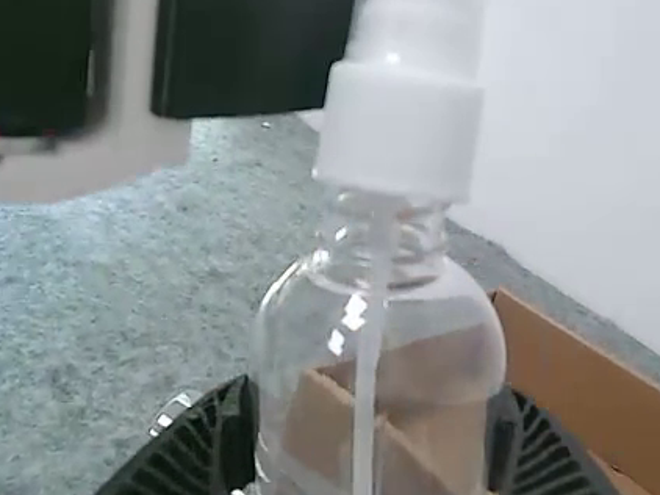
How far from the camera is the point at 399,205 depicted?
10.2 cm

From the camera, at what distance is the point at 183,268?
407mm

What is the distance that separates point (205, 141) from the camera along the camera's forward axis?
0.583 metres

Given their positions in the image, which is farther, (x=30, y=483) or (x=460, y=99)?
(x=30, y=483)

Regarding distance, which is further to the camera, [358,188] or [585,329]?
[585,329]

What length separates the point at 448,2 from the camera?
0.102 metres

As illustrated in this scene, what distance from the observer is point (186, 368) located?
0.333m

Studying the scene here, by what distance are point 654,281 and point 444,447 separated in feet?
1.310

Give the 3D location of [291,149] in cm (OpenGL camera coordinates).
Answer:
(-3.3, 8.5, -61.5)

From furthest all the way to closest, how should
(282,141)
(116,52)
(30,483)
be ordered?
(282,141)
(30,483)
(116,52)

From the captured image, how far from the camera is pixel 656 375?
442 mm

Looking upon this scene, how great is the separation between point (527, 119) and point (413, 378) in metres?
0.437

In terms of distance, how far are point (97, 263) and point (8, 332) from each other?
74 millimetres

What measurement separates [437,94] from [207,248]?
35.1 cm

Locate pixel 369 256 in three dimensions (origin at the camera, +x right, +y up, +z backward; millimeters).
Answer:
(6, -1, -108)

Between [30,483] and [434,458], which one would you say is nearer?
[434,458]

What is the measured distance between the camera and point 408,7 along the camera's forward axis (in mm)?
101

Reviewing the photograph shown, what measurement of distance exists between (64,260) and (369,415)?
31.0 centimetres

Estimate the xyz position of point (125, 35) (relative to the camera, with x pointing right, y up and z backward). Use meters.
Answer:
(-0.025, 0.026, -0.088)

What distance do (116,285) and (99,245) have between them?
0.135ft

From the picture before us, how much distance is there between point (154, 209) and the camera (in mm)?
459

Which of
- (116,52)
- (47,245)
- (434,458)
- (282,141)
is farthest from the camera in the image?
(282,141)

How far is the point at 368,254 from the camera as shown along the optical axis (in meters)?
0.107
